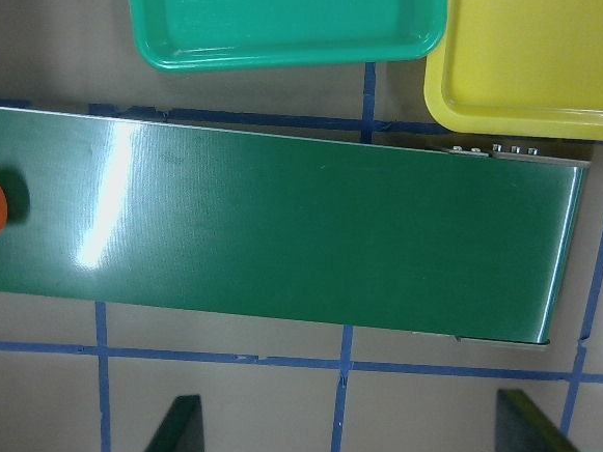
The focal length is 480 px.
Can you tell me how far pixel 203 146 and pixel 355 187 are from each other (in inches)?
4.71

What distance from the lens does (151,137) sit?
0.368 m

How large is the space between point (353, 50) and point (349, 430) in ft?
1.230

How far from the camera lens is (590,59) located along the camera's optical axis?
16.25 inches

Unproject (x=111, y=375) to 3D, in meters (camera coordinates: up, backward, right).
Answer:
(-0.153, -0.496, -0.194)

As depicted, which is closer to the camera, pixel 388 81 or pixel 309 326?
pixel 388 81

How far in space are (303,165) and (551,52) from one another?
242mm

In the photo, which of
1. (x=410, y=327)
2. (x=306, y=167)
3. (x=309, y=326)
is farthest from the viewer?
(x=309, y=326)

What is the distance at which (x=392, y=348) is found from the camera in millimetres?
481

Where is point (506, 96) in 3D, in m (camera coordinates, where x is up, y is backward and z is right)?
(0.114, -0.422, 0.181)

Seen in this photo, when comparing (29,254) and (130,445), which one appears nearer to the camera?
(29,254)

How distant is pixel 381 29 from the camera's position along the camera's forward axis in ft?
1.340

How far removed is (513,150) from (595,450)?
35.9 centimetres

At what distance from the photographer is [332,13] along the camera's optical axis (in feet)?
1.336

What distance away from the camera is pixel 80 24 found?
0.419 metres

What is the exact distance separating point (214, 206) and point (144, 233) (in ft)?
0.198

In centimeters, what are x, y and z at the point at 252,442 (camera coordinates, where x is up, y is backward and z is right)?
(-22.9, -51.0, -5.2)

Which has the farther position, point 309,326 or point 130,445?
point 130,445

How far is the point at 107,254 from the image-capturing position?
0.390 m

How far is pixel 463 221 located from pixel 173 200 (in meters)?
0.228

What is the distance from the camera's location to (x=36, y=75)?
429 millimetres

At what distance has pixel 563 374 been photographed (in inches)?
19.07

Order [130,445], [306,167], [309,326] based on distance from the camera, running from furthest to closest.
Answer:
[130,445], [309,326], [306,167]
